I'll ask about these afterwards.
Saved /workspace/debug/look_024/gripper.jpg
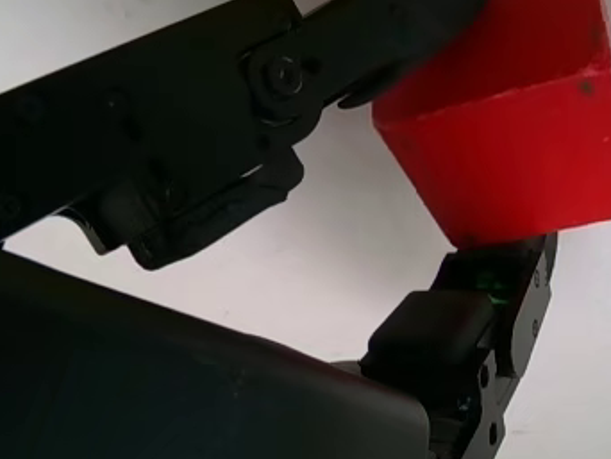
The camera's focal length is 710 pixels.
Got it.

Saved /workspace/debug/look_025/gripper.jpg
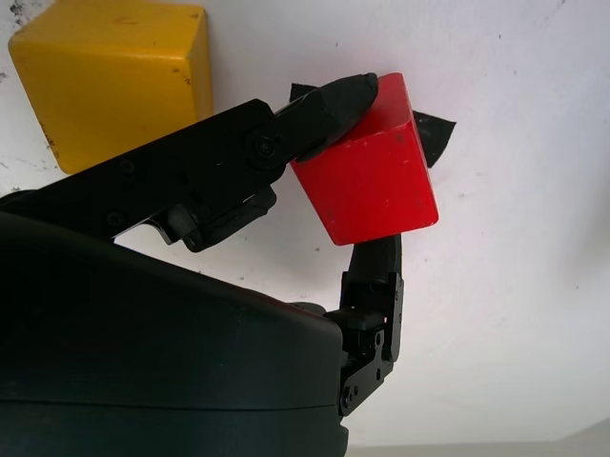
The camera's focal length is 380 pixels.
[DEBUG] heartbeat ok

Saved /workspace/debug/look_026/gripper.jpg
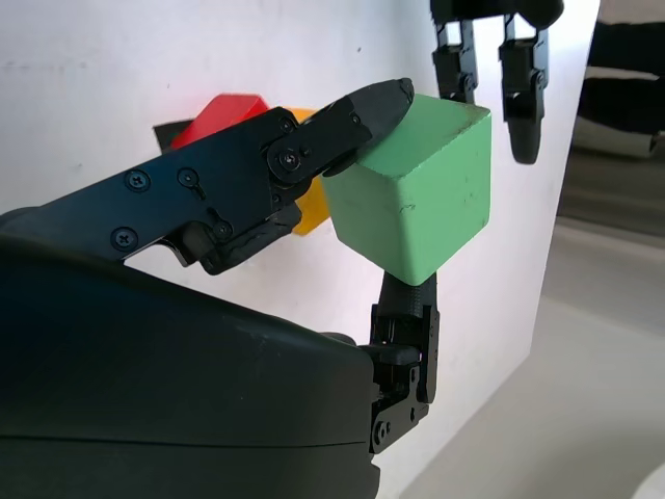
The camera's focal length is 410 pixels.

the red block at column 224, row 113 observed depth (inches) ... 9
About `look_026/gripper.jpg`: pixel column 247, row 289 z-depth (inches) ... 12
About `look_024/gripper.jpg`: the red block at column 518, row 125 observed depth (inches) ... 5
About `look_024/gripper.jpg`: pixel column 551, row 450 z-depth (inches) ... 17
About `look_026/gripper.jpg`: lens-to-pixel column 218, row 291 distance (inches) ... 11
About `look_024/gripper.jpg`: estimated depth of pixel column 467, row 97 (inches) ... 5
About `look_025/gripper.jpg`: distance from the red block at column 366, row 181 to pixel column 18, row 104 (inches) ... 6
